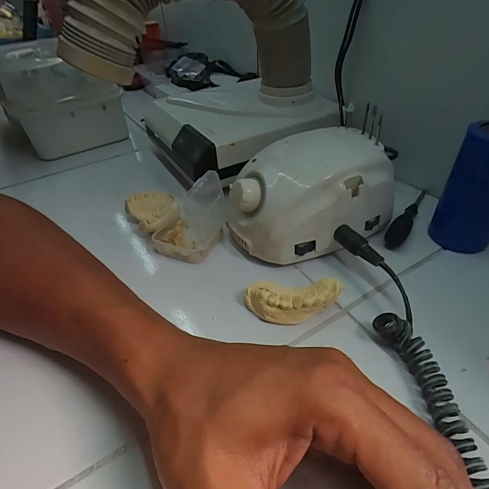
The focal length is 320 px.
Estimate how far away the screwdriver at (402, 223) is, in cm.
32.1
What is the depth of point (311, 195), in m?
0.26
